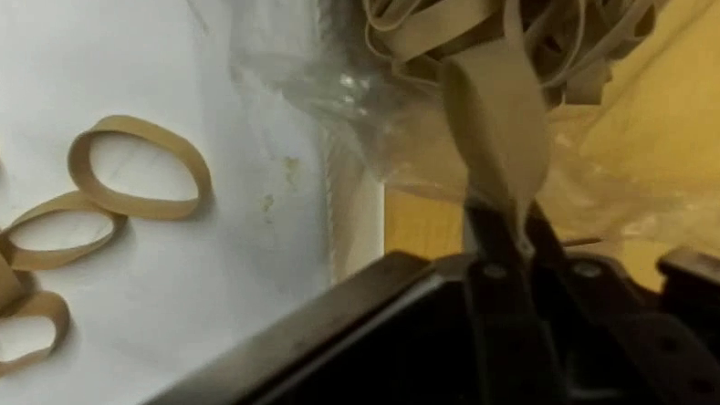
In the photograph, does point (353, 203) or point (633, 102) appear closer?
point (353, 203)

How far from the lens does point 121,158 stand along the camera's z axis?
248 mm

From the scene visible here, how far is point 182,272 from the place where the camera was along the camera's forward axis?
26.8 centimetres

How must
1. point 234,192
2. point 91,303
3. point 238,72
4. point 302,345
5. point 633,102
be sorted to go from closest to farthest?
point 302,345 < point 238,72 < point 234,192 < point 91,303 < point 633,102

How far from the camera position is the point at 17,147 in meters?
0.251

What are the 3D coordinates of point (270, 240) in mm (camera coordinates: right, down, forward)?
(-33, 14, 254)

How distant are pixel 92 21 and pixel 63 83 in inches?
1.05

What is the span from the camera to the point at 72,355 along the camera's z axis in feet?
0.970

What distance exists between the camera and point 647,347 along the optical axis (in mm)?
96

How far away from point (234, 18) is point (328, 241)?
8.7cm

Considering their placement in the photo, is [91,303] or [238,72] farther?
[91,303]

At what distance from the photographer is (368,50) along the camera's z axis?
8.65 inches

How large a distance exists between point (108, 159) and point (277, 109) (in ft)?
0.227

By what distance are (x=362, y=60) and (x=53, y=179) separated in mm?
126

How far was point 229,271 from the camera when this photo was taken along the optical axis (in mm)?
264

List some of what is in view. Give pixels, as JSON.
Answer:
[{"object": "bagged bands", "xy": [446, 20]}]

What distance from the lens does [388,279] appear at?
0.409 ft

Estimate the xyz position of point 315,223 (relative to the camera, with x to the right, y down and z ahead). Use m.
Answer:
(-0.016, 0.007, 0.247)
